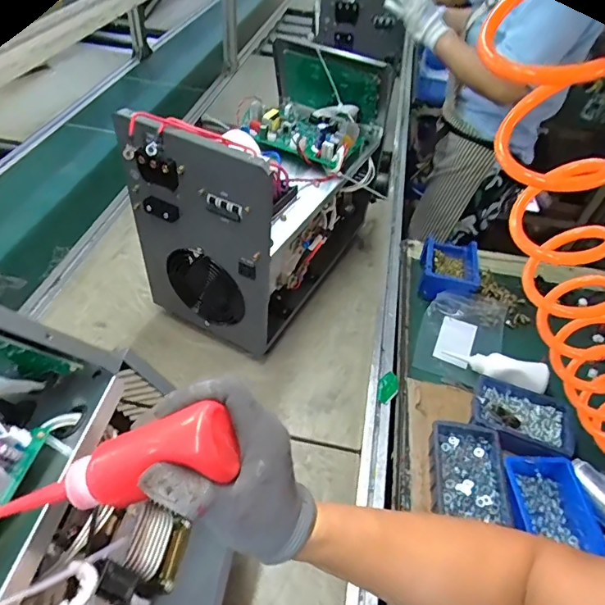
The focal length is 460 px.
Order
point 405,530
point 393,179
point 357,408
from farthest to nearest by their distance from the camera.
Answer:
point 393,179, point 357,408, point 405,530

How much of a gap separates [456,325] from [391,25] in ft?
2.770

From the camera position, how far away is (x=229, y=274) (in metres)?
0.666

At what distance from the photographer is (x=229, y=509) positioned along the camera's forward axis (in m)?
0.260

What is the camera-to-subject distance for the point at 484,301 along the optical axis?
2.927 ft

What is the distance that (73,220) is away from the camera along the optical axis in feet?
3.300

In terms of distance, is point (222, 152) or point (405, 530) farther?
point (222, 152)

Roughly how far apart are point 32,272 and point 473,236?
3.907 ft

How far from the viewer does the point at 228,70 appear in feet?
5.577

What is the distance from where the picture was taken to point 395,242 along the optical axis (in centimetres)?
107.2

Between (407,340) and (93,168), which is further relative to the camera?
(93,168)

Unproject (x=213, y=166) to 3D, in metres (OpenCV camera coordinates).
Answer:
(-0.108, -0.165, 0.555)

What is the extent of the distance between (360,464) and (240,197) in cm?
42.9

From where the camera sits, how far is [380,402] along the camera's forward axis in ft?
2.540

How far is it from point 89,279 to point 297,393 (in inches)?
19.36

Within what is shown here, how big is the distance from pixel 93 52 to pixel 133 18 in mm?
201

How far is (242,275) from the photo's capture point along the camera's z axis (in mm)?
651

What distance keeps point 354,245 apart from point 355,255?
0.022 meters

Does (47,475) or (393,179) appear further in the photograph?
(393,179)

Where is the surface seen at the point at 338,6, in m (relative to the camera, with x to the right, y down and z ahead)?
(0.092, -0.764, 1.180)

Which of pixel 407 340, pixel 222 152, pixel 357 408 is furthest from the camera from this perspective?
pixel 407 340

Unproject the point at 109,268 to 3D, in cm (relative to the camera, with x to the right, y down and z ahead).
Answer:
(-39.7, -7.0, 94.1)

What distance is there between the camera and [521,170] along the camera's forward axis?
0.266 m
